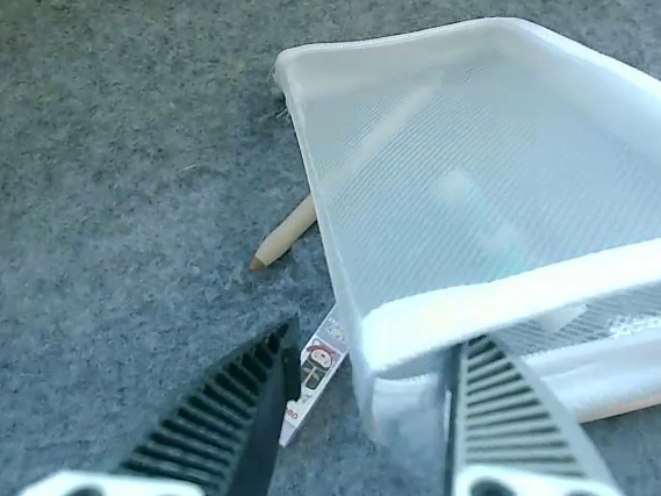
**Question:** Find the distance between the eraser near (316, 376) and the camera. I need it in millimeters.
**Answer:** 209 mm

**Question:** which one closer to camera, the pencil near (286, 230) or the point at (144, 66)?
**Answer:** The pencil near (286, 230)

**Question:** Measure the straight-line distance from the eraser near (316, 376) to the pencil near (286, 230). I need it in millimeters.
**Answer:** 73 mm

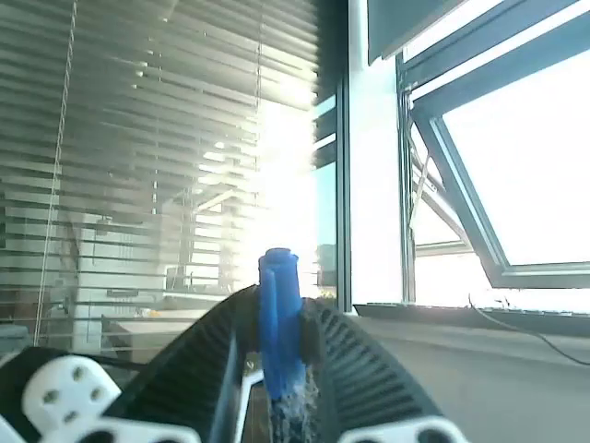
**Question:** Find the distance between the blue pen near (278, 287) and the camera. I need it in millimeters.
**Answer:** 120 mm

**Question:** which one closer to camera, the point at (179, 222) or the point at (195, 422)?
**Answer:** The point at (195, 422)

**Question:** Measure the straight-line distance from the point at (302, 210) to the blue pen near (278, 287). I need it in millimeters.
**Answer:** 707 mm

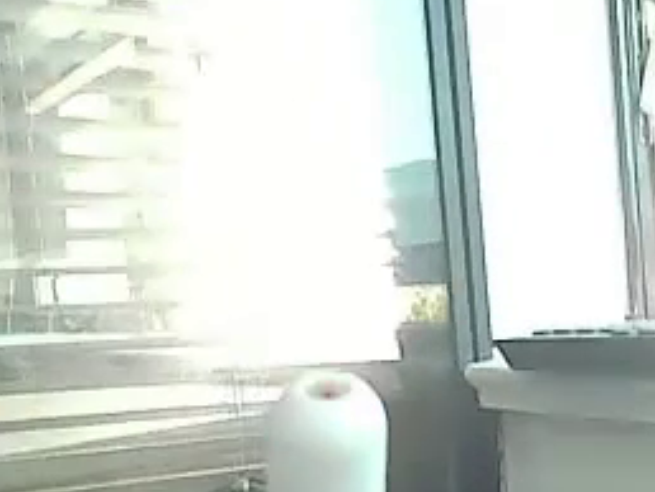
**Question:** Find the distance between the white pen near (326, 478) and the camera. I need it in millimeters.
**Answer:** 116 mm

**Question:** Measure the straight-line distance from the white pen near (326, 478) to the point at (448, 488). I need it in millimeters.
**Answer:** 701 mm

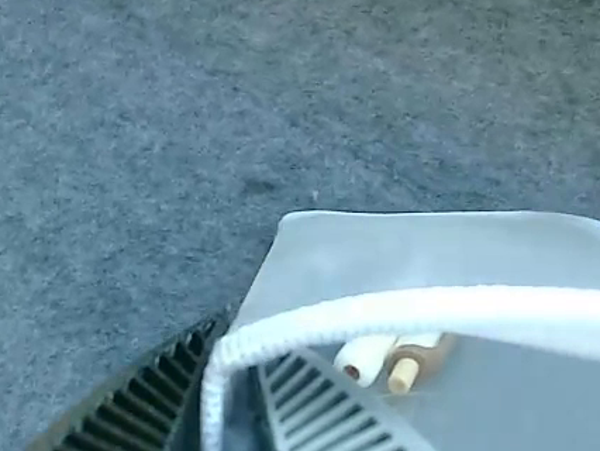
**Question:** Find the distance between the point at (578, 62) and the camera. I need it in millimeters.
**Answer:** 326 mm

**Question:** Measure the straight-line distance from the point at (116, 41) to the point at (278, 388). I need it in millimeters.
**Answer:** 283 mm

